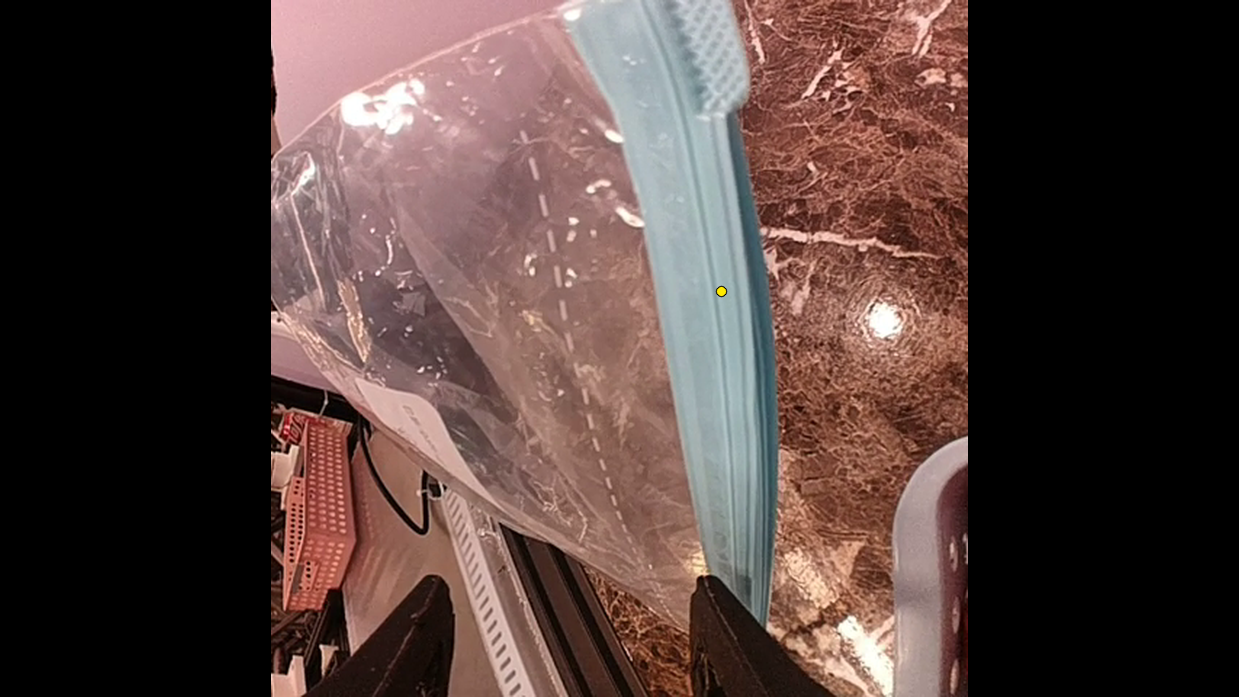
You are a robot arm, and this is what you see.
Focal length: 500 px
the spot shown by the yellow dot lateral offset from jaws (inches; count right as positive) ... +0.8
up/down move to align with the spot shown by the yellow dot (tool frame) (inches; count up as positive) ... +2.6
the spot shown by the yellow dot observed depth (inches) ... 2.7
